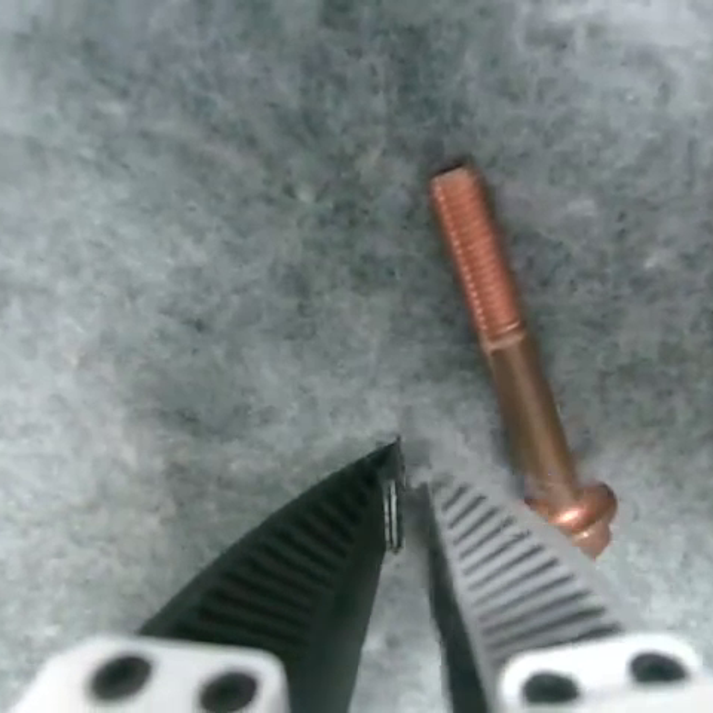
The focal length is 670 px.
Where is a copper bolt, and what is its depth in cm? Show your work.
Location: (511, 358)
Opposite edges: (435, 176), (593, 554)
Apparent size = √((593 − 435)² + (554 − 176)²) = 410 px
Actual size ≈ 8.5 cm
Depth = focal length × actual size ÷ apparent size = 670 × 8.5 ÷ 410 = 13.9 cm
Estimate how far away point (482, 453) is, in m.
0.148
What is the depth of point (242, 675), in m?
0.073
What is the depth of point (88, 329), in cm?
14.3
